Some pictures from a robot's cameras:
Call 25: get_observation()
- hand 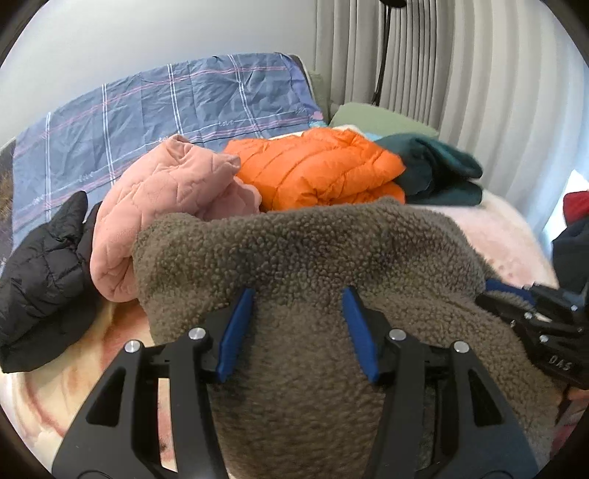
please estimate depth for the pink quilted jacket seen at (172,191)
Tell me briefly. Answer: Around 22.4 cm.
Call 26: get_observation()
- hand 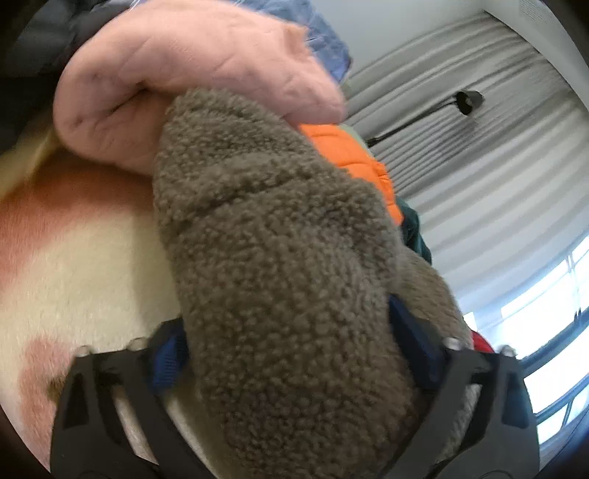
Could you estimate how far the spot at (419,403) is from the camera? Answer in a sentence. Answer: Its depth is about 5.3 cm.
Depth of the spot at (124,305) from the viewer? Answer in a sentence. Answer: That's 7.7 cm.
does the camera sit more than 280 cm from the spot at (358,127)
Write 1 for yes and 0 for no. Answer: 0
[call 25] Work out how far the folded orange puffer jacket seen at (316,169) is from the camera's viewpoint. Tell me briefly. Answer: About 29.4 cm from the camera.
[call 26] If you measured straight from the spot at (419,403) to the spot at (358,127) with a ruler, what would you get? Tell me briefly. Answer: About 141.1 cm.
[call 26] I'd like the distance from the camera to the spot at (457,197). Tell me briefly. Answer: Roughly 92.4 cm from the viewpoint.
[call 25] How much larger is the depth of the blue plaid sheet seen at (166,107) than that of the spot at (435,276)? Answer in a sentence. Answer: The blue plaid sheet seen at (166,107) is farther by 61.2 cm.
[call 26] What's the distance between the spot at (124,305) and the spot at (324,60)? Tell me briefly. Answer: Straight line: 121.7 cm.
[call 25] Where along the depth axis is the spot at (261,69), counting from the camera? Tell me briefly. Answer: Roughly 92.9 cm.
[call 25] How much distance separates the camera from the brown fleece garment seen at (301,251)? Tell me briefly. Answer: Around 12.2 cm.
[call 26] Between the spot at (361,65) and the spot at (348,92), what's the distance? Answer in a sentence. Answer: It's about 23.4 cm.
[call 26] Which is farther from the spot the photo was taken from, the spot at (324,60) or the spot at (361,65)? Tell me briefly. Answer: The spot at (361,65).
